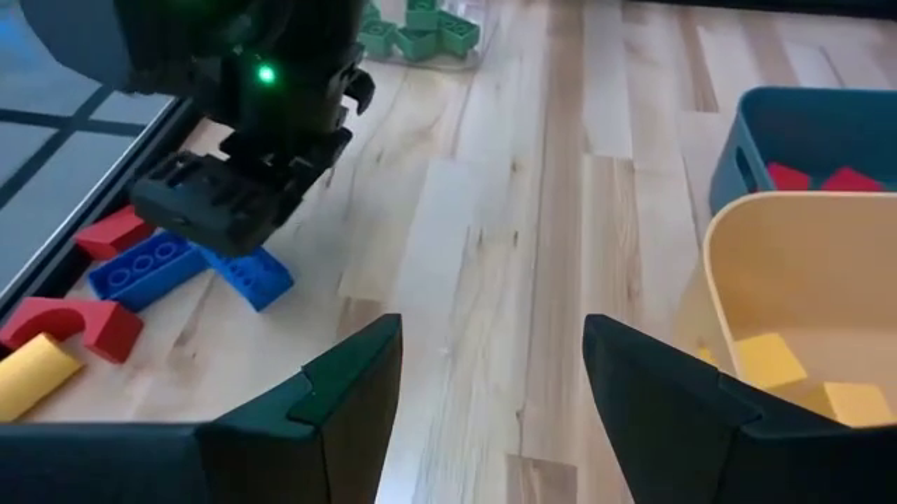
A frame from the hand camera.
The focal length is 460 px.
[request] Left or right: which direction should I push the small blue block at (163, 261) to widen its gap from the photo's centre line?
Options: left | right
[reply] left
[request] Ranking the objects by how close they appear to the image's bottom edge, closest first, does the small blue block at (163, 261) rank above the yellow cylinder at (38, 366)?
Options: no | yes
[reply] no
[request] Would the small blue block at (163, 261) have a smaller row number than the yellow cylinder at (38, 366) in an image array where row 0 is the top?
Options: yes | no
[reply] yes
